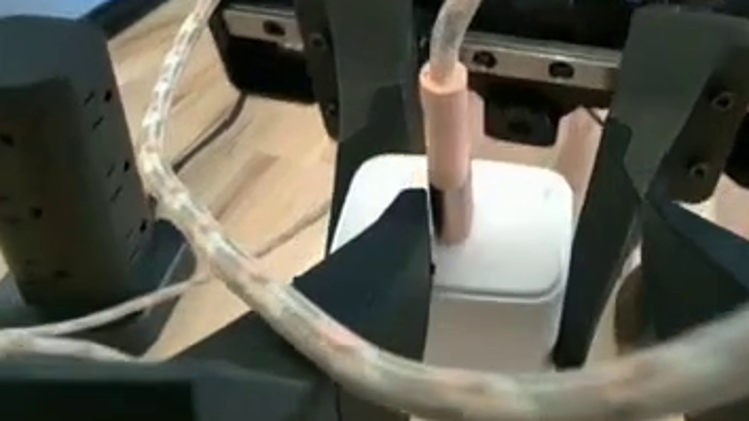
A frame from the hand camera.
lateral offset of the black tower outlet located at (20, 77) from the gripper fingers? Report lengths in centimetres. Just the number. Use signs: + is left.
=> +19.0
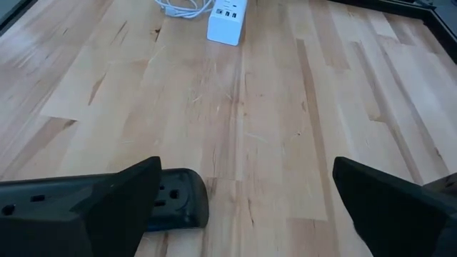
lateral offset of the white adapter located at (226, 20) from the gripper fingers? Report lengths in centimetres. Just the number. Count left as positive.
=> +1.3
